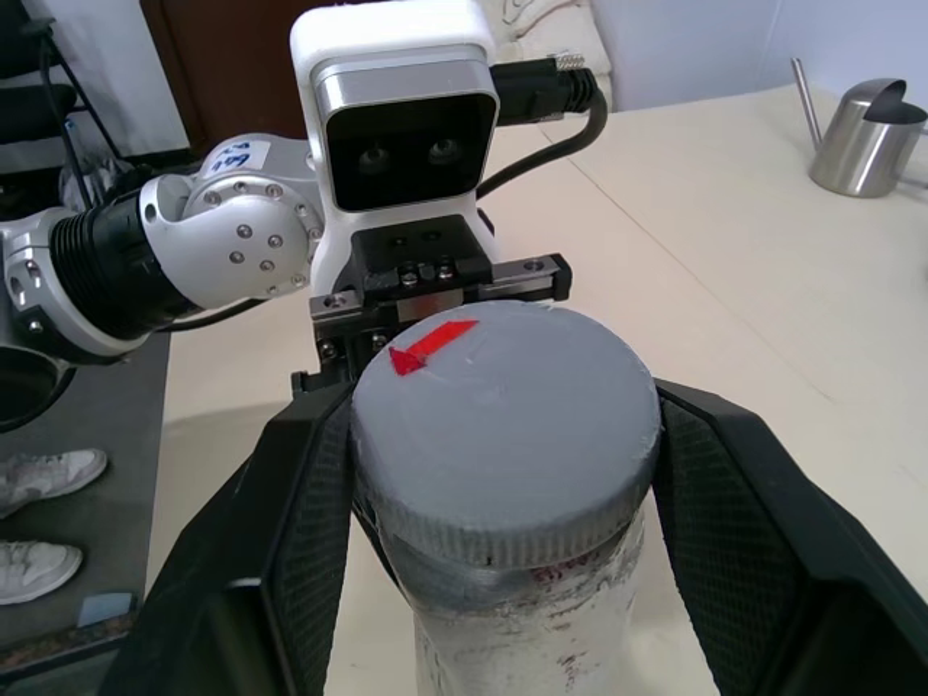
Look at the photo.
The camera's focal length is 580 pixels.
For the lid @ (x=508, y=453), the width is 47 mm.
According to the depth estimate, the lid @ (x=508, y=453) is 84 mm from the camera.
